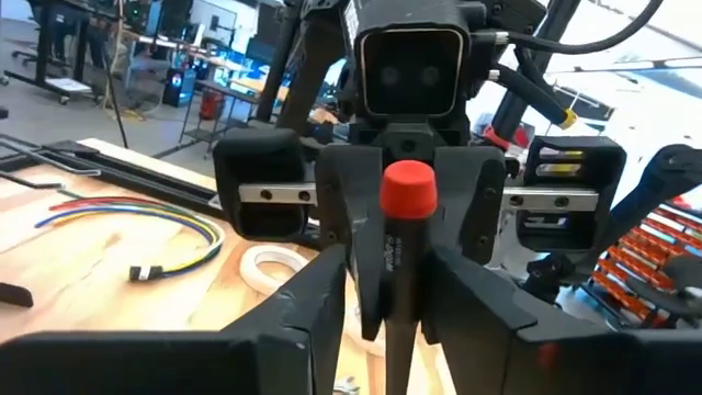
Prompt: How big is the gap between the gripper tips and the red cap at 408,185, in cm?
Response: It's 3.1cm.

